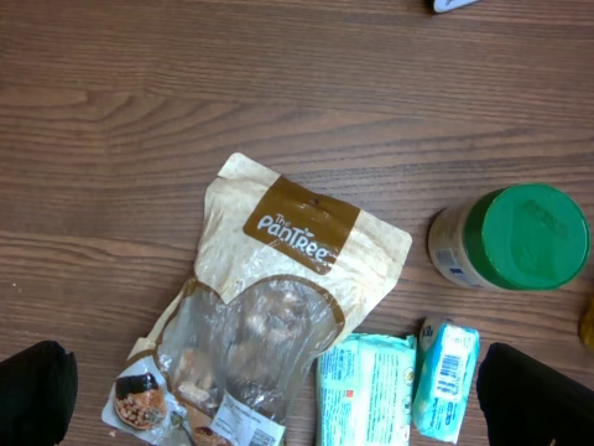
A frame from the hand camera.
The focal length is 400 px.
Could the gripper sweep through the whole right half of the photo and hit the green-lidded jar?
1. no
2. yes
2. yes
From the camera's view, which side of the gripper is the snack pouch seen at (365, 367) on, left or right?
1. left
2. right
2. right
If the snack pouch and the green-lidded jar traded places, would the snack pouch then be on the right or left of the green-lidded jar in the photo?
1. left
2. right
2. right
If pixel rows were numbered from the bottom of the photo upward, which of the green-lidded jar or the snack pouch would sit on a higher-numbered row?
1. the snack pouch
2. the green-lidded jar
2. the green-lidded jar
